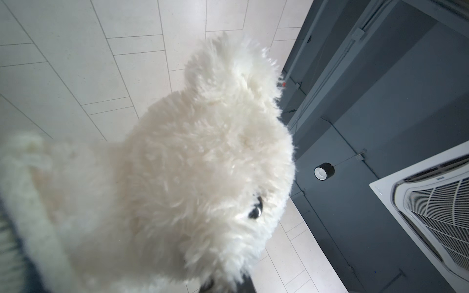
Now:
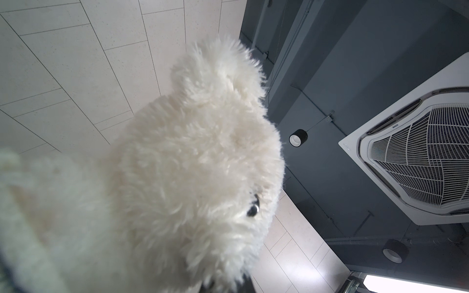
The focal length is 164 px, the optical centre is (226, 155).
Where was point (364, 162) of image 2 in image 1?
[399, 212]
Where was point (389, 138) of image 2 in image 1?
[432, 190]
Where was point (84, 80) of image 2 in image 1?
[148, 93]
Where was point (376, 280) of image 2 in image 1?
out of view
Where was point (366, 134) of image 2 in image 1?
[404, 181]
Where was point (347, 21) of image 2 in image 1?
[388, 64]
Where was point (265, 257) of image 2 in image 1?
[279, 292]
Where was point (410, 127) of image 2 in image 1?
[459, 182]
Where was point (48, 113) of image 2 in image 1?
[115, 115]
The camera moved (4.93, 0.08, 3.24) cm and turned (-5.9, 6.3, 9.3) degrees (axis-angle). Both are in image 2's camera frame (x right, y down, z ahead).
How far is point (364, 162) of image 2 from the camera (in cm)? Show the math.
In image 1: (399, 212)
Lens distortion: small, but non-square pixels can throw off triangulation
Depth by eye ≈ 161.4 cm
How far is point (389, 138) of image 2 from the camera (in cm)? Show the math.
In image 1: (432, 190)
Lens distortion: small
Without the rotation = (432, 190) rotated by (5.9, -6.3, -9.3) degrees = (391, 142)
Shift in y = 142 − 138 = 4 px, too small to triangulate
Depth by eye ≈ 129.0 cm
